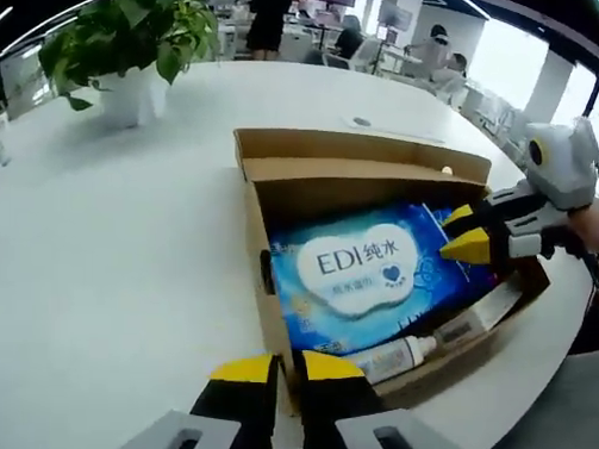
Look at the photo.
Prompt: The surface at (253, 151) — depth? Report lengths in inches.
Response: About 12.5 inches

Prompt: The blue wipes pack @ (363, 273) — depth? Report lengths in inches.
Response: About 7.8 inches

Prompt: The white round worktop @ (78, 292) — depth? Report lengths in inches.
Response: About 6.9 inches

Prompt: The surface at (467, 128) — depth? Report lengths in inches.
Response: About 30.1 inches

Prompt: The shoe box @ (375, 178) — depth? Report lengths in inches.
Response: About 8.3 inches

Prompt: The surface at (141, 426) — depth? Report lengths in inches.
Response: About 4.6 inches

